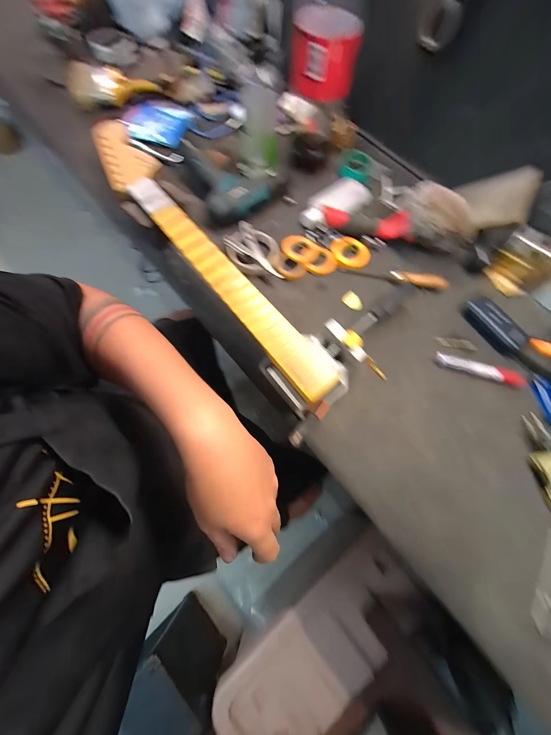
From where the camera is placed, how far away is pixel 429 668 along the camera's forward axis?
536mm

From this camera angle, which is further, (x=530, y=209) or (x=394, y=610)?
(x=394, y=610)

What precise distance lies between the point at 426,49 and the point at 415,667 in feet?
3.781

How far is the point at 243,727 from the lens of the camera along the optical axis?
56.0 cm

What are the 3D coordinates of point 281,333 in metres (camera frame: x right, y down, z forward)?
(0.009, -0.049, 0.378)

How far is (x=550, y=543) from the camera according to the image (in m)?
0.351

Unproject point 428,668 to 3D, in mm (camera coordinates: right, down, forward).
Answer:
(311, 614, 536)

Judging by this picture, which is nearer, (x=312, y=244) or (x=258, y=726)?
(x=312, y=244)

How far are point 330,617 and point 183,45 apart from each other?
1466mm

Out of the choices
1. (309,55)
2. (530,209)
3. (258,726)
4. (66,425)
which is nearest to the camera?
(66,425)

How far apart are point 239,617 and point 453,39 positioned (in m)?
1.499

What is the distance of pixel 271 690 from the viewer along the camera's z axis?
581 mm

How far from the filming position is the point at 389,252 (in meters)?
0.496

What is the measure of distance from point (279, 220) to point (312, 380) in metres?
0.356

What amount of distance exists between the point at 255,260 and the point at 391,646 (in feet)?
2.829

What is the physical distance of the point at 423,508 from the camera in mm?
356

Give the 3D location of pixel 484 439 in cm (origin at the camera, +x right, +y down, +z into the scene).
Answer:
(32.0, 11.0, 40.2)

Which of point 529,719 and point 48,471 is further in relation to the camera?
point 529,719

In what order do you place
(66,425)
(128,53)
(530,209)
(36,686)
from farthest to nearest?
(128,53) → (530,209) → (66,425) → (36,686)

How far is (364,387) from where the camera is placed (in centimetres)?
41.6

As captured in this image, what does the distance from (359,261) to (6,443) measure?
1.711 feet

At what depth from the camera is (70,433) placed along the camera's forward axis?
23.8cm

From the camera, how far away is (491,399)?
16.38 inches
